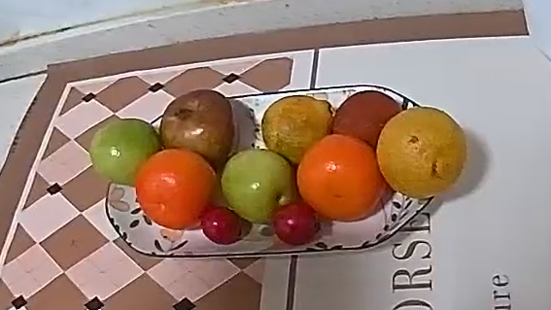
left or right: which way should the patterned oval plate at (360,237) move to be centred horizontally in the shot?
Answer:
left
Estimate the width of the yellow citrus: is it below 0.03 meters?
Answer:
No
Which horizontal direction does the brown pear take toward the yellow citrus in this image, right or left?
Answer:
right
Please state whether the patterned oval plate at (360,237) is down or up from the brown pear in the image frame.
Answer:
down
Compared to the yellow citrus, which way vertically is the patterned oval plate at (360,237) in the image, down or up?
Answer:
down
